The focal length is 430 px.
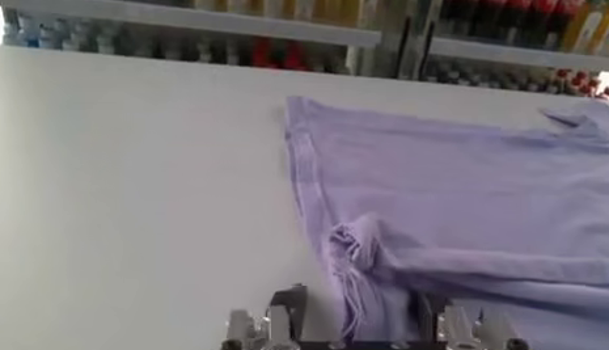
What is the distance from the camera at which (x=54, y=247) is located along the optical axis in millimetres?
233

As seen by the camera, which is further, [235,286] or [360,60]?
[360,60]

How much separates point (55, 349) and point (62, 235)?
73mm

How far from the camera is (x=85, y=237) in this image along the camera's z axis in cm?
24.1

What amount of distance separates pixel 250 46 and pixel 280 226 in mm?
890

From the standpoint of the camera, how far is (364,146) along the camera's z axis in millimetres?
369

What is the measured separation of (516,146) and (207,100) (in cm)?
29.7

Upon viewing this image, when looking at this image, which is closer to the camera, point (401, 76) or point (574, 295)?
point (574, 295)

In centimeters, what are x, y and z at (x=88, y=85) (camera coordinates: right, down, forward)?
(-18.4, -7.6, 38.7)

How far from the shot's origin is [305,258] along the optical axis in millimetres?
251

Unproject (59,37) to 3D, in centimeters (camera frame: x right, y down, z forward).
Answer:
(-52.6, -29.5, 98.0)

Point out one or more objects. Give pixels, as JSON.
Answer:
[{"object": "small knot", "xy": [359, 245]}]

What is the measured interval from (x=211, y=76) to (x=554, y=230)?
13.33 inches

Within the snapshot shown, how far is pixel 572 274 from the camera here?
0.831 ft

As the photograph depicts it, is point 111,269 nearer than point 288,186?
Yes

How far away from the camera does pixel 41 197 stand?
264 millimetres

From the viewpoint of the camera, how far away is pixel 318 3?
994 mm

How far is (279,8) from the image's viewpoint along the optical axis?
0.966m
